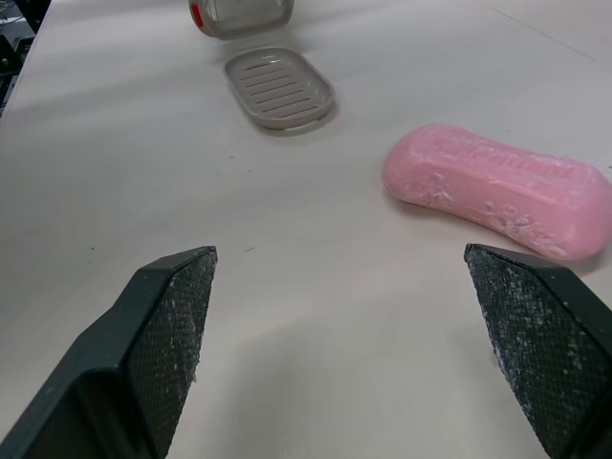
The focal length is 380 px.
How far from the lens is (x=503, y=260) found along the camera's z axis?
8.4 cm

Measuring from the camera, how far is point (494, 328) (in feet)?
0.29

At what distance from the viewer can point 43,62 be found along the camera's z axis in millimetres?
317

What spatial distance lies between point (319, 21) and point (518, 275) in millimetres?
306

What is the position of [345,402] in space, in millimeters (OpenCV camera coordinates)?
(12, 54, 116)

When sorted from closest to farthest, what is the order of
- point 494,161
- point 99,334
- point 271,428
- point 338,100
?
point 99,334, point 271,428, point 494,161, point 338,100

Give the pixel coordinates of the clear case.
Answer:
(240,14)

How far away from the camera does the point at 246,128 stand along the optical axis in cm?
22.8

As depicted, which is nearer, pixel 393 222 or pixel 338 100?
pixel 393 222

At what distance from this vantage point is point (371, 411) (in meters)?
0.11

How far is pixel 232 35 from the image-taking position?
287 mm

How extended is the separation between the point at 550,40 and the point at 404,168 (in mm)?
203

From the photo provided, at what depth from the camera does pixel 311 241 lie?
0.16 meters

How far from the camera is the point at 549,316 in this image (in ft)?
0.22

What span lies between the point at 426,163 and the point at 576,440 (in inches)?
4.39

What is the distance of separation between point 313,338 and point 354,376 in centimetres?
1.9

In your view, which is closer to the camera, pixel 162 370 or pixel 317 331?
pixel 162 370

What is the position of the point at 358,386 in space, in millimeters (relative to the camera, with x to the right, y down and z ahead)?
(16, 50, 119)
